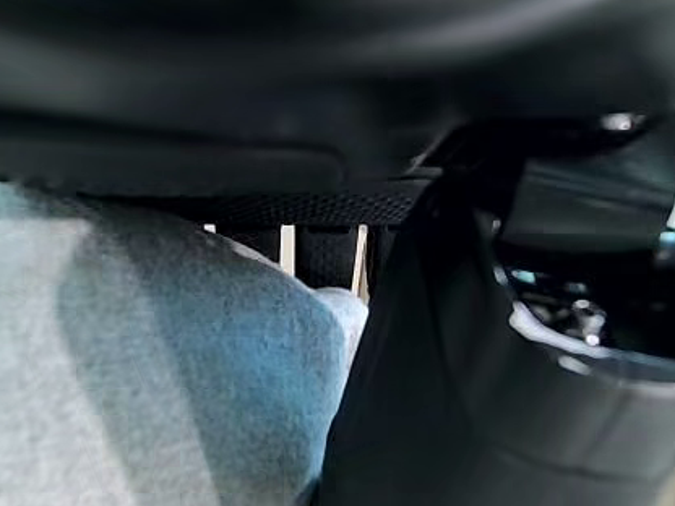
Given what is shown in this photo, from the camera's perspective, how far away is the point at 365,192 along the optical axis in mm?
82

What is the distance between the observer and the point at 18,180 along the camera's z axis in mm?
68

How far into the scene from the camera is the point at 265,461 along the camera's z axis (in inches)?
2.99

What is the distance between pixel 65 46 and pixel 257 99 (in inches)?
0.80

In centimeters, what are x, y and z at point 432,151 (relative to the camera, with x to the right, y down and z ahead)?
(1.2, -1.3, 6.6)

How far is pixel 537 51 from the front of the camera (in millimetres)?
53

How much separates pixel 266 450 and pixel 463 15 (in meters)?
0.065

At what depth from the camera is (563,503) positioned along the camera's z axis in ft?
0.206

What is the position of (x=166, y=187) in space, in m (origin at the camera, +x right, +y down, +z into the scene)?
(-0.026, -0.010, 0.073)

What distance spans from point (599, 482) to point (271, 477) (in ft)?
0.151

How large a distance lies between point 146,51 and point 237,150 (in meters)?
0.016

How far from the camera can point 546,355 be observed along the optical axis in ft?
0.184

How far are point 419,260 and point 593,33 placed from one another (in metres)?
0.032

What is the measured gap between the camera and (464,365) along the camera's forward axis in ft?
0.206

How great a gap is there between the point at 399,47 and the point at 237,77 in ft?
0.057

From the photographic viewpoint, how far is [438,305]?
66 mm

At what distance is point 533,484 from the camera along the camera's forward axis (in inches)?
2.45

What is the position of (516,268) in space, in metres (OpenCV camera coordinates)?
(0.023, 0.002, 0.066)
